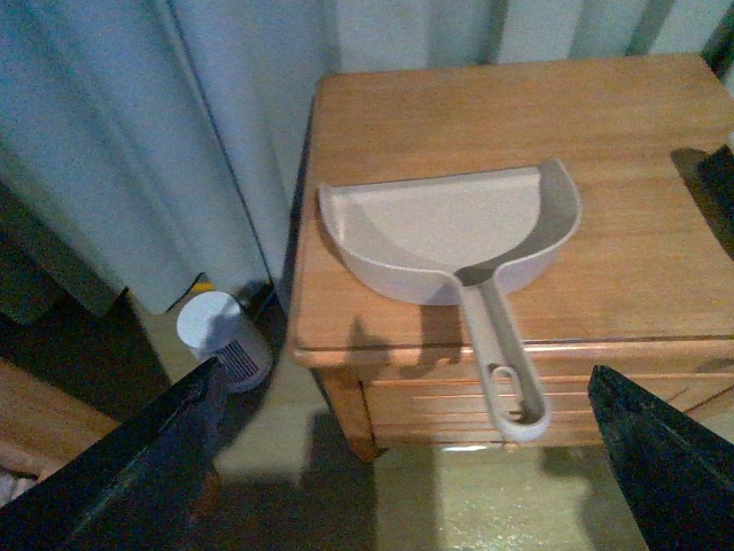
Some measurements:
What distance is the surface at column 311, row 224 from the camera at? Use cm. No need to be exact. Write numbers in words.
forty-five centimetres

Seen from the camera, which is farther off, the surface at column 510, row 195 or the bench seen at column 642, row 264?
the surface at column 510, row 195

What's the z-distance of the surface at column 219, row 284 from the camera? Use cm. No need to be exact. Write numbers in words.
eighty-six centimetres

Figure out the depth difference between the surface at column 244, row 352 and the closer surface at column 549, row 364
Use cm. No need to be exact. Write numbers in words.
forty-one centimetres

What is the distance between the camera and the surface at column 162, row 382? Use cm. No need to be exact. Write numbers in words.
eighty-nine centimetres

How far off is the surface at column 311, row 224 from the bench seen at column 642, row 264? Use cm. No need to be exact. Write numbers in words.
thirty centimetres

